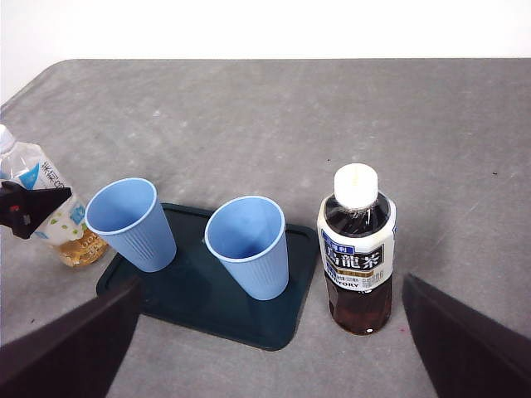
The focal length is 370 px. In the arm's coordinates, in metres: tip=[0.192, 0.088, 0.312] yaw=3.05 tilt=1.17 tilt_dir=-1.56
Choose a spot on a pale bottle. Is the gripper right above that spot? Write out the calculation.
Pale bottle: at (58, 225)
Going straight down, the gripper lands: below the picture
Offset right in the picture ≈ -0.301 m
Offset up in the picture ≈ 0.226 m
Picture right, in the arm's axes = (cos(yaw), sin(yaw)) = (cos(3.05), sin(3.05)) = (-0.996, 0.091)
Picture up, in the arm's axes = (-sin(yaw), cos(yaw)) = (-0.091, -0.996)
Move = offset right * picture right + offset up * picture up = -0.301 * (-0.996, 0.091) + 0.226 * (-0.091, -0.996) = (0.279, -0.252) m
Goal = tip + move = (0.192, 0.088) + (0.279, -0.252) = (0.471, -0.164) m
Length of the move = sqrt(0.279^2 + (-0.252)^2) = 0.376 m
Lined up (within 0.02 m)? 0.376 >= 0.02, so no
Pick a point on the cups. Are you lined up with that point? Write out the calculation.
Cups: at (133, 225)
Going straight down, the gripper lands: below the picture
Offset right in the picture ≈ -0.191 m
Offset up in the picture ≈ 0.198 m
Picture right, in the arm's axes = (cos(yaw), sin(yaw)) = (cos(3.05), sin(3.05)) = (-0.996, 0.091)
Picture up, in the arm's axes = (-sin(yaw), cos(yaw)) = (-0.091, -0.996)
Move = offset right * picture right + offset up * picture up = -0.191 * (-0.996, 0.091) + 0.198 * (-0.091, -0.996) = (0.172, -0.215) m
Goal = tip + move = (0.192, 0.088) + (0.172, -0.215) = (0.364, -0.127) m
Length of the move = sqrt(0.172^2 + (-0.215)^2) = 0.275 m
Lined up (within 0.02 m)? 0.275 >= 0.02, so no
